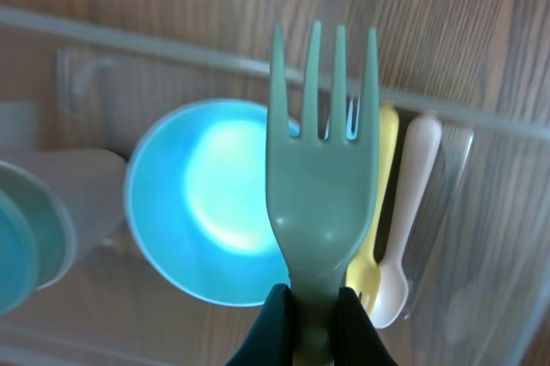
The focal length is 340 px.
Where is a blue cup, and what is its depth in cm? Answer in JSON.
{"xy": [195, 184], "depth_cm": 22.7}
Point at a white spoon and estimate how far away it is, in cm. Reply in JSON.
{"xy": [421, 139], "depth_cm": 21.8}
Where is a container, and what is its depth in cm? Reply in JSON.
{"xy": [112, 315], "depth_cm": 30.2}
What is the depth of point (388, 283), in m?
0.255
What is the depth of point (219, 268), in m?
0.219
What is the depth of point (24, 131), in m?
0.255
